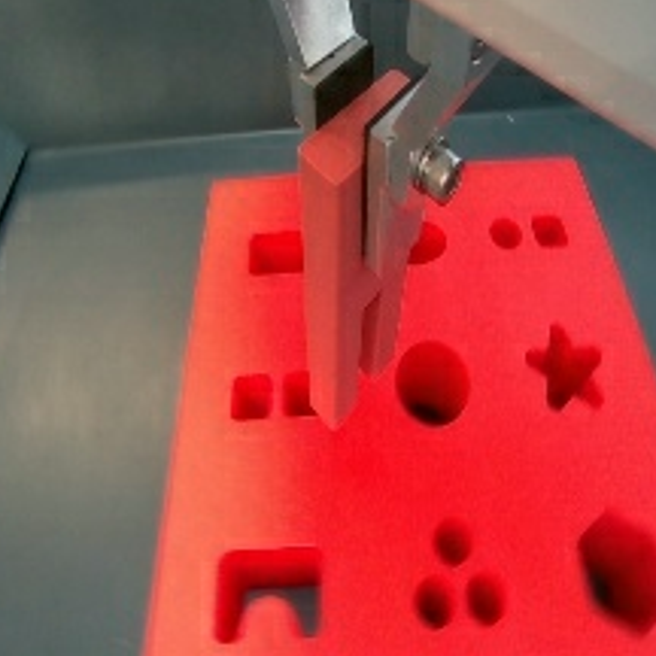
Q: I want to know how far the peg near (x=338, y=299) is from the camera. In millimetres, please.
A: 146
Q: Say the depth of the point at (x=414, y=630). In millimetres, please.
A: 181
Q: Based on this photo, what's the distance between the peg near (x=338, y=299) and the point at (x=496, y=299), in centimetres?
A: 13.1
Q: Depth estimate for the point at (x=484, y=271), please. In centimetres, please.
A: 25.4
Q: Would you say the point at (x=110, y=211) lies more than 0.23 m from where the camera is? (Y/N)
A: Y.
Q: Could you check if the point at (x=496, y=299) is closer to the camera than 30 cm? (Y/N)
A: Y.
